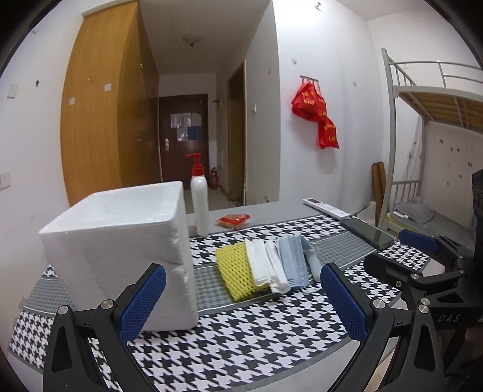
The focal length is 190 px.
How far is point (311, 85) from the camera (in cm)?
123.1
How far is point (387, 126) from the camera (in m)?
1.676
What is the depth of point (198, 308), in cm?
24.1
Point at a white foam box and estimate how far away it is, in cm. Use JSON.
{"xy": [120, 241], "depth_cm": 14.0}
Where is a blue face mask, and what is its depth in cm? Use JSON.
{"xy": [294, 259], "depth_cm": 28.2}
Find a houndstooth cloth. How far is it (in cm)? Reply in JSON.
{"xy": [241, 325], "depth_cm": 21.4}
